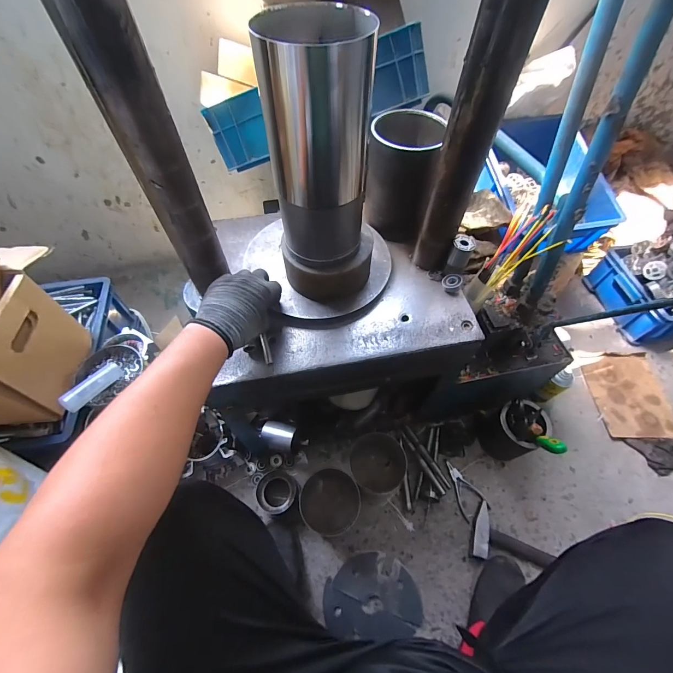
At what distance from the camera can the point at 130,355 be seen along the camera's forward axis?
0.681 meters

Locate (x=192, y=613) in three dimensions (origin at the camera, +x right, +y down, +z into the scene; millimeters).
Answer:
(-145, 278, 339)

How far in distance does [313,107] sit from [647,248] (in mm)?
1177

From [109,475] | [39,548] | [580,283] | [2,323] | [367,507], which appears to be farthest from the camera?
[580,283]

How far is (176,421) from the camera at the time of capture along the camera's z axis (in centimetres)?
32.9

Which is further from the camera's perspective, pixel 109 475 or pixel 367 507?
pixel 367 507

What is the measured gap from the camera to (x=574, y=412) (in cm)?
91.5

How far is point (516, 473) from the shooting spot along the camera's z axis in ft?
2.746

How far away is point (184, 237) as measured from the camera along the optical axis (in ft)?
1.485

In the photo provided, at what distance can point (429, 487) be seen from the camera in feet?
2.630

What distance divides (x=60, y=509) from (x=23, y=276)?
505 mm

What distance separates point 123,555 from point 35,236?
1.153m

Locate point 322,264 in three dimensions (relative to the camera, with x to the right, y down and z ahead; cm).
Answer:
(-2.1, -10.9, 49.5)

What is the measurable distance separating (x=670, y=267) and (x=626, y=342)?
0.786ft

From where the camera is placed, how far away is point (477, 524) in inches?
30.17

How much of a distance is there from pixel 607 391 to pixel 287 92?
1.125m

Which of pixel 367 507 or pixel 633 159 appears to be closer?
pixel 367 507

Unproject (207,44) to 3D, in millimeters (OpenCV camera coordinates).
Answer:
(-286, -651, 720)

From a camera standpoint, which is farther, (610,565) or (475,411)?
(475,411)

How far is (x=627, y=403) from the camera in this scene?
3.053 feet

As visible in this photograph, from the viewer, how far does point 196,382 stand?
1.177ft

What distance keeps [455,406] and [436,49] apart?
878mm

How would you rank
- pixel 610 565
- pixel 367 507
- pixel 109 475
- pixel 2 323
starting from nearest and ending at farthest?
pixel 109 475 → pixel 610 565 → pixel 2 323 → pixel 367 507
